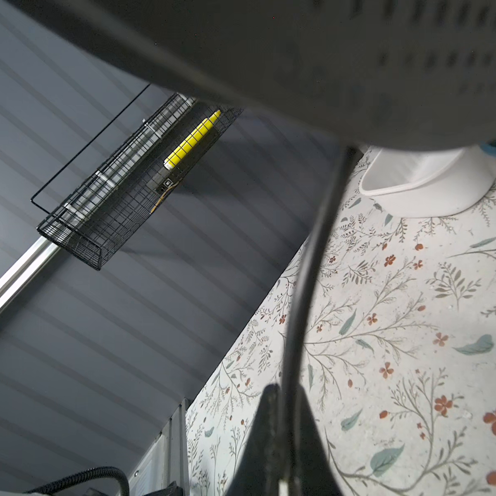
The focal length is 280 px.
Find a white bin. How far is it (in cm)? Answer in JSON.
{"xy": [430, 183], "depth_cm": 28.2}
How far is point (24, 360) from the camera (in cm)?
49.5
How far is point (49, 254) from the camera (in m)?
0.492
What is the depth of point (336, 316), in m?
0.364
